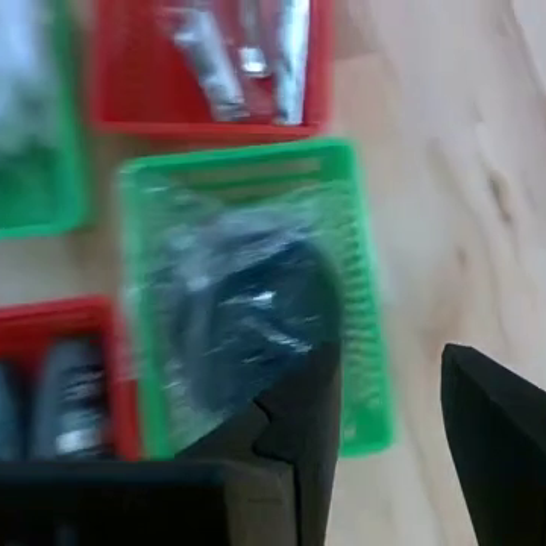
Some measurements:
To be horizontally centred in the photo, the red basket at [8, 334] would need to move right.
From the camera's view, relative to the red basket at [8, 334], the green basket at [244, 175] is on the right.
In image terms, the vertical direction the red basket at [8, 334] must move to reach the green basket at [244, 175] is up.
